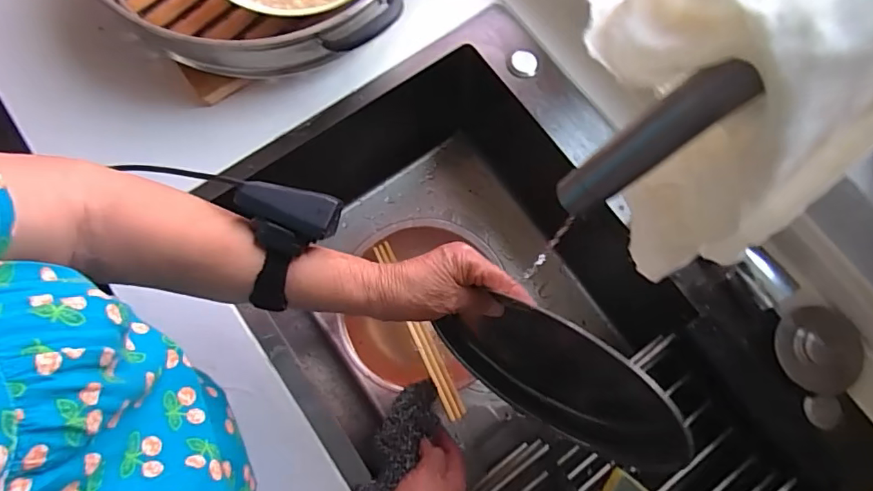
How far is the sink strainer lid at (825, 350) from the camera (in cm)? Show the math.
Endpoints: (818, 303), (819, 396)
Physical span: about 9.1 cm
Apparent span = sqrt((819 - 818)^2 + (396 - 303)^2) = 93 px
Focal length: about 520 px
Distance from the camera = focal length * physical span / apparent span = 520 * 9.1 / 93 = 50.9 cm
